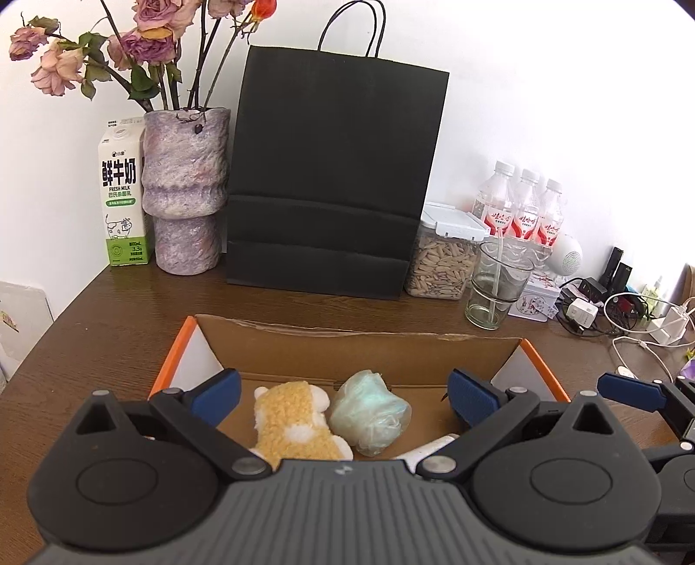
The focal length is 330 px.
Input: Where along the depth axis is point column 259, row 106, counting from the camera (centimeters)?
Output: ~34.3 cm
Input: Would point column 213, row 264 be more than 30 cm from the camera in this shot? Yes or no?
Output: yes
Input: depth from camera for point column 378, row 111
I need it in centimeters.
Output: ~35.4 cm
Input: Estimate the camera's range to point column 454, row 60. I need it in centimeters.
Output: ~40.4 cm
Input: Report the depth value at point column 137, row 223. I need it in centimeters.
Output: ~42.1 cm
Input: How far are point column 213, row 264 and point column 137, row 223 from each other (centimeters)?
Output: ~14.5 cm
